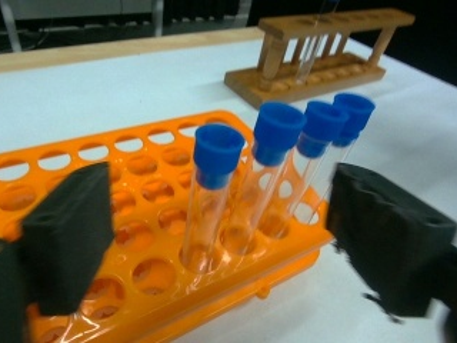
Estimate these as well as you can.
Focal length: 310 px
At what distance from the camera does the wooden rack appear? (Unit: cm) Roughly is fine. Just the number.
Answer: 34
In the real world, how long is the blue cap at 280,120? (Unit: cm) Roughly is fine. Just the number.
Answer: 2
